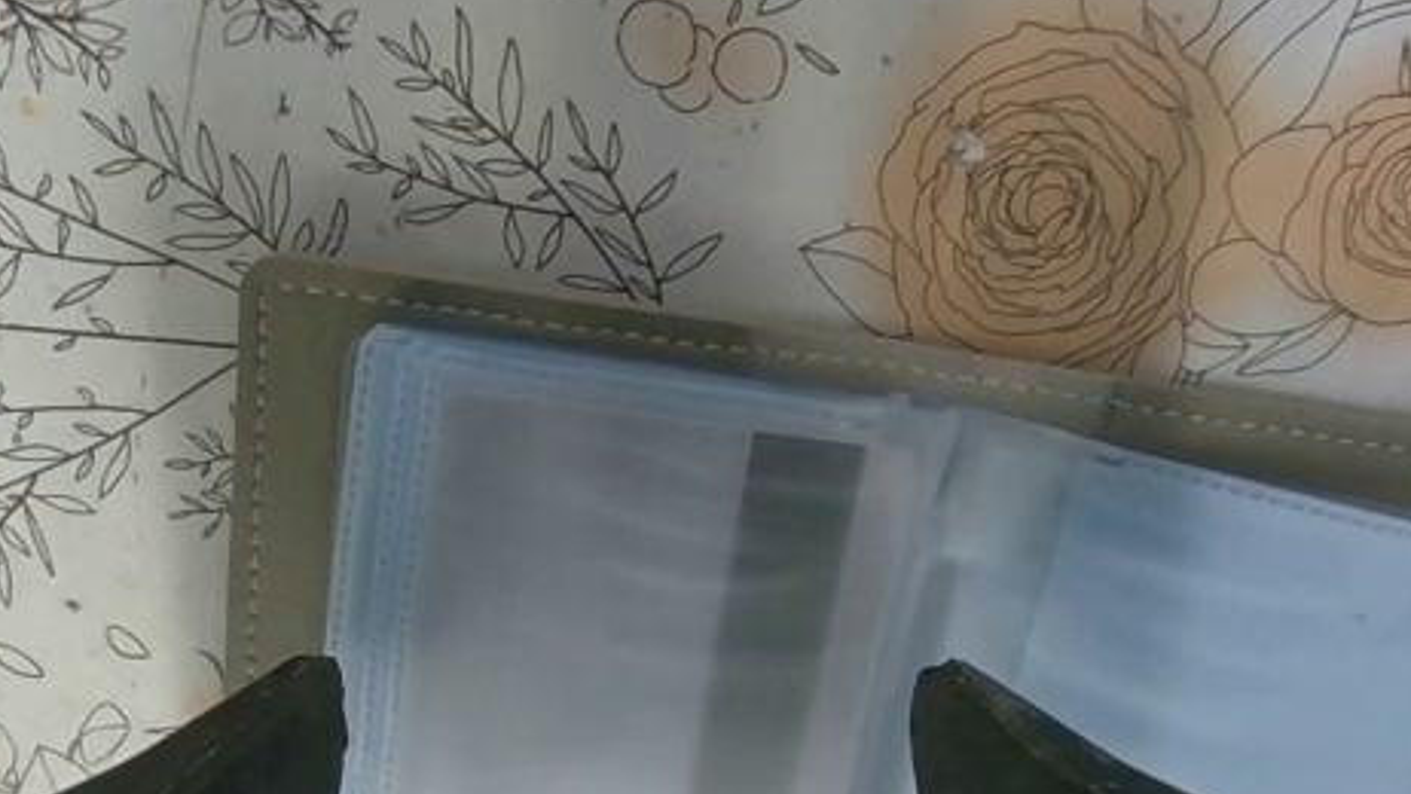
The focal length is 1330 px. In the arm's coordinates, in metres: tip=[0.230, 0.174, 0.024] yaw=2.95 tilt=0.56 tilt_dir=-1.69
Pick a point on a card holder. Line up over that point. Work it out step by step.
Card holder: at (670, 560)
Spot straight below the gripper: (630, 663)
Gap right in the picture ~ 0.005 m
Gap up in the picture ~ 0.013 m
Picture right, in the arm's axes = (cos(yaw), sin(yaw)) = (cos(2.95), sin(2.95)) = (-0.982, 0.190)
Picture up, in the arm's axes = (-sin(yaw), cos(yaw)) = (-0.190, -0.982)
Move = gap right * picture right + gap up * picture up = 0.005 * (-0.982, 0.190) + 0.013 * (-0.190, -0.982) = (-0.007, -0.012) m
New position = tip + move = (0.230, 0.174) + (-0.007, -0.012) = (0.223, 0.162) m
Distance to move = sqrt((-0.007)**2 + (-0.012)**2) = 0.014 m
Lined up to begin with (within 0.02 m)? 0.014 < 0.02, so yes
